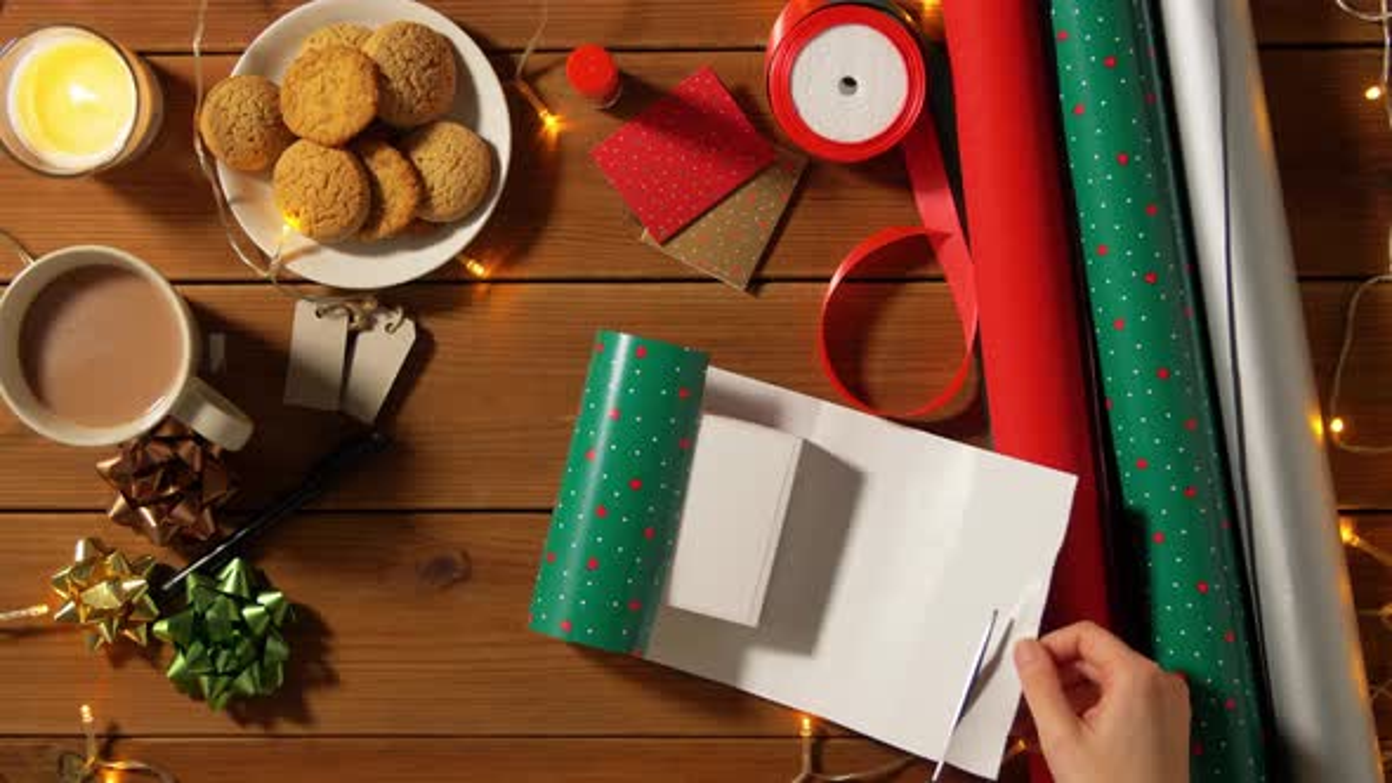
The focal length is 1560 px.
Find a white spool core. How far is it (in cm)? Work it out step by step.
Pixel: (850, 83)
Edge pixels: (831, 140), (869, 27)
Size in pixels = √((869 − 831)² + (140 − 27)²) = 119 px
True size ≈ 5.8 cm
Distance = focal length × true size / size in pixels = 1560 × 5.8 / 119 = 76.0 cm
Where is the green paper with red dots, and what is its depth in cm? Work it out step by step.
Pixel: (621, 494)
Edge pixels: (586, 645), (657, 340)
Size in pixels = √((657 − 586)² + (645 − 340)²) = 313 px
True size ≈ 14.4 cm
Distance = focal length × true size / size in pixels = 1560 × 14.4 / 313 = 71.8 cm
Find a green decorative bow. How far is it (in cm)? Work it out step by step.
Pixel: (230, 637)
Edge pixels: (208, 703), (251, 567)
Size in pixels = √((251 − 208)² + (703 − 567)²) = 143 px
True size ≈ 6.9 cm
Distance = focal length × true size / size in pixels = 1560 × 6.9 / 143 = 75.3 cm
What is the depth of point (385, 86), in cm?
73.4
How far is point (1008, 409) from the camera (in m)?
0.732
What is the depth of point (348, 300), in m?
0.767
